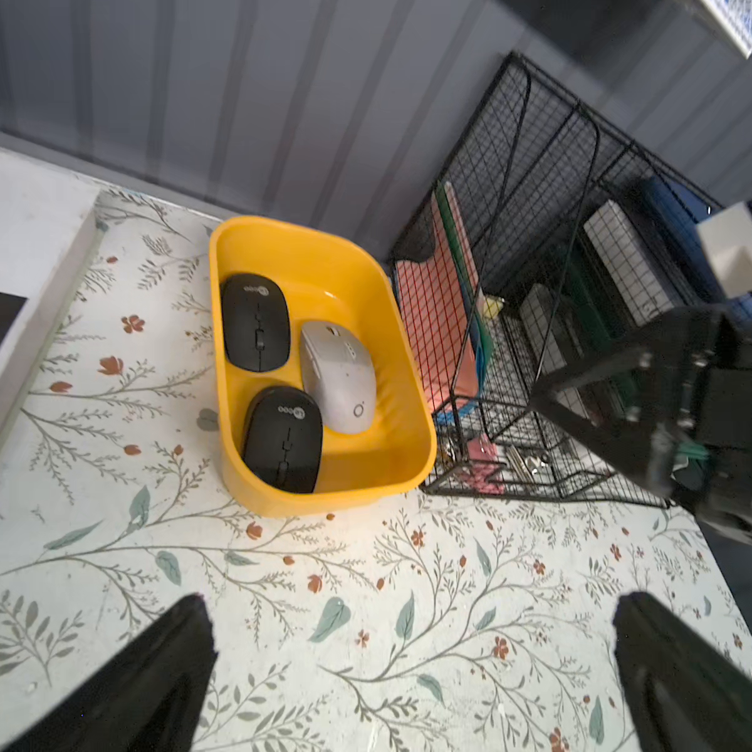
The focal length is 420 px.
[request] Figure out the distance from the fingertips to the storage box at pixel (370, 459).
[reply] approx 0.279 m
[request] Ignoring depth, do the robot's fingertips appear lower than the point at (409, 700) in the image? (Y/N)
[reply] N.
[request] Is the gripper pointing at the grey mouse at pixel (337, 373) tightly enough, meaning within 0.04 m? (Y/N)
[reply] N
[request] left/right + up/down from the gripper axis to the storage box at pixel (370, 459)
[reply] Shift 0.034 m left and 0.141 m down.
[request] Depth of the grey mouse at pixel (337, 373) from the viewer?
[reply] It's roughly 0.355 m from the lens.
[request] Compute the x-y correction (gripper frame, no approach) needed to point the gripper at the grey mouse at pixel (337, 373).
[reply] It's 0.060 m left and 0.071 m down in the gripper's frame.
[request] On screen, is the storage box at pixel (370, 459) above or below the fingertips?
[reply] In the image, the storage box at pixel (370, 459) is above the fingertips.
